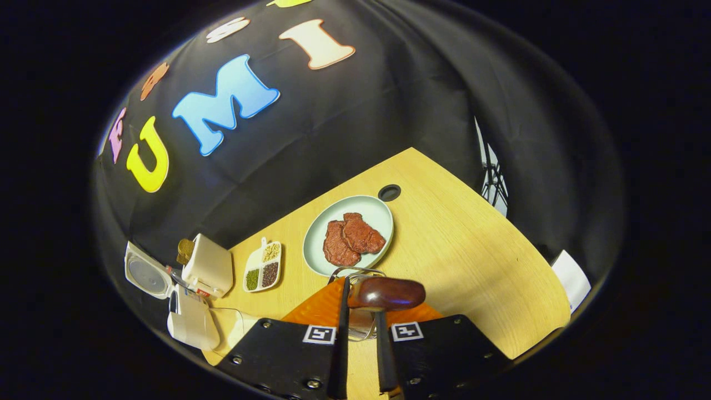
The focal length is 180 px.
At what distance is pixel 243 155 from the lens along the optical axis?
485 millimetres

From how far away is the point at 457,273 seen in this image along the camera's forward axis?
0.201m

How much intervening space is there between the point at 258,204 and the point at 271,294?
393 millimetres

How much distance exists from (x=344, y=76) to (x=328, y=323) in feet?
2.053

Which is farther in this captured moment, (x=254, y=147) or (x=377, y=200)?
(x=254, y=147)

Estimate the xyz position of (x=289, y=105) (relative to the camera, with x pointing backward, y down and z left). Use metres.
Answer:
(-0.443, -0.343, 0.206)

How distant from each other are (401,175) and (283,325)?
406mm

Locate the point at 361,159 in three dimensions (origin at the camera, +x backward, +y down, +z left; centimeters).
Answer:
(-59.1, -17.2, -1.7)

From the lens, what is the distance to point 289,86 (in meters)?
0.406

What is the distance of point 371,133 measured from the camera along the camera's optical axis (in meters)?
0.543

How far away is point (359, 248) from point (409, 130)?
48.4 cm

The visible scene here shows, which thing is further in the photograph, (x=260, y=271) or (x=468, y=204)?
(x=260, y=271)

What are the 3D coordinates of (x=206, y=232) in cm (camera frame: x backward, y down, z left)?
(-56.7, 14.2, 65.7)

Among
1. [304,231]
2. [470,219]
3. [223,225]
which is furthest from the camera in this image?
[223,225]

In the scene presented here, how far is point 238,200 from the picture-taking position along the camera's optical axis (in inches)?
21.93

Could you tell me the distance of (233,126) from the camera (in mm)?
422

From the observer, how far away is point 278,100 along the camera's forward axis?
16.67 inches

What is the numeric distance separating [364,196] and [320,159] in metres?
0.278

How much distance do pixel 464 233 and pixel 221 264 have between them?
65.9 cm

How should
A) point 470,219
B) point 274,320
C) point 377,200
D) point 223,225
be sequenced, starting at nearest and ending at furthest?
1. point 274,320
2. point 470,219
3. point 377,200
4. point 223,225

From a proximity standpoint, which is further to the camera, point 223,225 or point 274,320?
point 223,225

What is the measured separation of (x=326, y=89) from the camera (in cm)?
43.8

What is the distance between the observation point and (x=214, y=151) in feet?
1.436
